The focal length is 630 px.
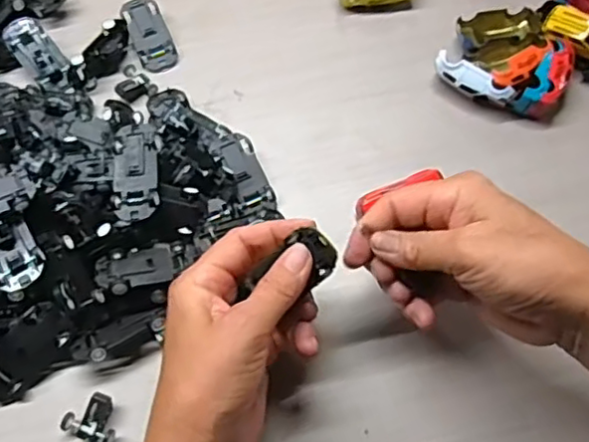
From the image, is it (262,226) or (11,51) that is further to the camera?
(11,51)

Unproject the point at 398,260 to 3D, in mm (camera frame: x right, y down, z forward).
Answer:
(57, 21, 349)

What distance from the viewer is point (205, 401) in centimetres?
29.5

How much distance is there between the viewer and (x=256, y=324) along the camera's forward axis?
1.011ft

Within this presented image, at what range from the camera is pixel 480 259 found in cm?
31.0

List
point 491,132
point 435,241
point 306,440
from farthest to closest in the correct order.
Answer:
1. point 491,132
2. point 306,440
3. point 435,241

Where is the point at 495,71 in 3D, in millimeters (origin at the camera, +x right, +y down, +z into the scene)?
(147, -110, 463)

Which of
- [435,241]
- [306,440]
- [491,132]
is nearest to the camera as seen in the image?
[435,241]

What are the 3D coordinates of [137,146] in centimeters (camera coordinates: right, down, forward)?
(-10.3, -4.9, 41.5)

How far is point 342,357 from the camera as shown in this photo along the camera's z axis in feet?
1.303

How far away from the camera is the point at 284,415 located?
0.379 meters

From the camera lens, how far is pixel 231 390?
0.300 meters

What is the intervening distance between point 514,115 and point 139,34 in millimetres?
296

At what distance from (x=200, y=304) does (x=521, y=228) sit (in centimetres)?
16.5

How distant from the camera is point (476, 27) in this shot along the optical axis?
506 mm

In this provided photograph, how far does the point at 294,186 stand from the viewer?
17.52 inches

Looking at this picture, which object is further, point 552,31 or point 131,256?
point 552,31

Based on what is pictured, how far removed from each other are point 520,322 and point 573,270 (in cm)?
3.8

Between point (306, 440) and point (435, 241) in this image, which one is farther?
point (306, 440)

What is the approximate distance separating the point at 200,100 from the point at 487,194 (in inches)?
9.45

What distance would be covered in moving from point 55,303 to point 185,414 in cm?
13.5

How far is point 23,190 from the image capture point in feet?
1.283

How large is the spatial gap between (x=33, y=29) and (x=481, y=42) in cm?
35.2
